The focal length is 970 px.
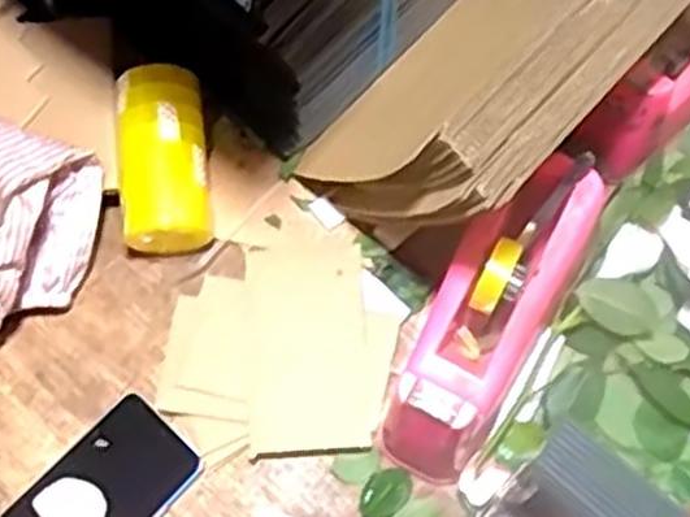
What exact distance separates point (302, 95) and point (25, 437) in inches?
11.60

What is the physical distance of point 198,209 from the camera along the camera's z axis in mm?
663

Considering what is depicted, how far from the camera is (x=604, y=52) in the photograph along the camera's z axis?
0.529 metres

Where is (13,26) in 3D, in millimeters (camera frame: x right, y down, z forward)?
(-242, -170, 716)

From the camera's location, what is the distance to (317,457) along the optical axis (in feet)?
2.092

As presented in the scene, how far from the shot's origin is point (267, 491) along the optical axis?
63.4cm

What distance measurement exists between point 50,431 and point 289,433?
16.1 centimetres

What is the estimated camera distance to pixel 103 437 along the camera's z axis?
640 millimetres

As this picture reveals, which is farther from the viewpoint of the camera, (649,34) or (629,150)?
(629,150)

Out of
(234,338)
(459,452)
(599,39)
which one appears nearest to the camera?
(599,39)

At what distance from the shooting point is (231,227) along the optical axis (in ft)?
2.285

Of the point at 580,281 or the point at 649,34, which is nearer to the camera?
the point at 649,34

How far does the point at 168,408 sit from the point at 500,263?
9.51 inches

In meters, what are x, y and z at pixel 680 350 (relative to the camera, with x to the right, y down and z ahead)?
(0.222, 0.061, 0.638)

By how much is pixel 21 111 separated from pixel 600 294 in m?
0.424

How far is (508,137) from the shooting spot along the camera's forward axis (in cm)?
51.1

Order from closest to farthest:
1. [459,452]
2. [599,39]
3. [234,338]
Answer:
1. [599,39]
2. [459,452]
3. [234,338]

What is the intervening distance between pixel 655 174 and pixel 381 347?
0.225m

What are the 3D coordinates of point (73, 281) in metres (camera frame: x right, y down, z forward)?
(-0.187, 0.016, 0.673)

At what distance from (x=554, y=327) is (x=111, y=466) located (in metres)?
0.304

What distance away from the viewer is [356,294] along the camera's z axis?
66.1cm

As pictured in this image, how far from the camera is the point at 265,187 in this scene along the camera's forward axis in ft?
2.289

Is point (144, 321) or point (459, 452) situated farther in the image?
point (144, 321)
